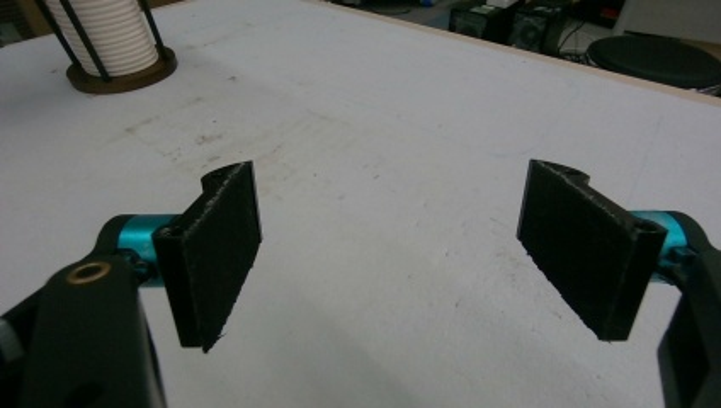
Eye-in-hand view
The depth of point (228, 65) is 16.4 in.
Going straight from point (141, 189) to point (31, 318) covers 8.7 in.
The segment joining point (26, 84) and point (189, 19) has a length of 9.3 in.
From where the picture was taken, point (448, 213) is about 9.4 in away.
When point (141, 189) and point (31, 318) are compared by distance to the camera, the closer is point (31, 318).
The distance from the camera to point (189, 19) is 21.3 in.
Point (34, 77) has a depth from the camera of 15.8 in.
